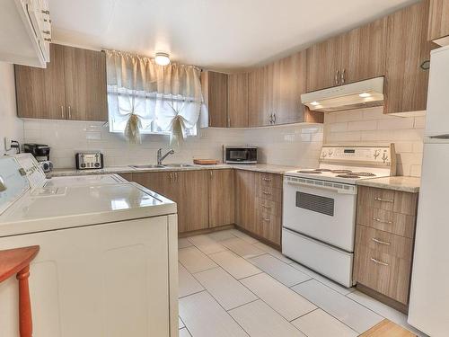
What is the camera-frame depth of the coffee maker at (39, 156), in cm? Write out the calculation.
Edges: (23, 143), (51, 170)
Physical size across the line of sight ~ 37.9 cm
Size in pixels = sqrt((51 - 23)**2 + (170 - 143)**2) = 39 px
Focal length ~ 250 px
Depth = focal length * physical size / size in pixels = 250 * 37.9 / 39 = 242.9 cm
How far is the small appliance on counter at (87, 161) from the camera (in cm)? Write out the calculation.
Edges: (75, 161), (103, 160)
Physical size across the line of sight ~ 31.4 cm
Size in pixels = sqrt((103 - 75)**2 + (161 - 160)**2) = 28 px
Depth = focal length * physical size / size in pixels = 250 * 31.4 / 28 = 280.4 cm
